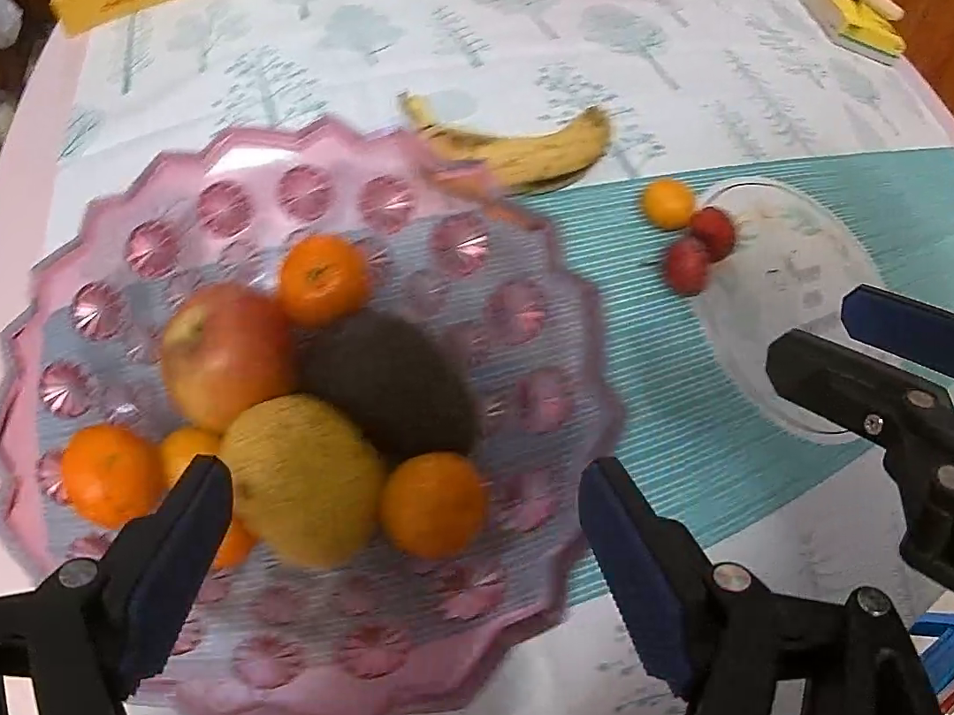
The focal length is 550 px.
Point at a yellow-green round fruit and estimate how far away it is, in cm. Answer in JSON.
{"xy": [306, 476], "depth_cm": 18.4}
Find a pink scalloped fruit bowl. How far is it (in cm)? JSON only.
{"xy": [315, 193], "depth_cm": 27.6}
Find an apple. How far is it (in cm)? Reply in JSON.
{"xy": [226, 357], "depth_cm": 21.9}
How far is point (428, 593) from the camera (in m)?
0.199
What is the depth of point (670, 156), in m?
0.349
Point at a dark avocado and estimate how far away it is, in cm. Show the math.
Position in the image: (394, 384)
Edges: (321, 328), (472, 450)
Apparent size = √((472 − 321)² + (450 − 328)²) = 194 px
Physical size ≈ 8.3 cm
Distance = focal length × physical size / apparent size = 550 × 8.3 / 194 = 23.5 cm
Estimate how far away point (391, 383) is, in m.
0.218
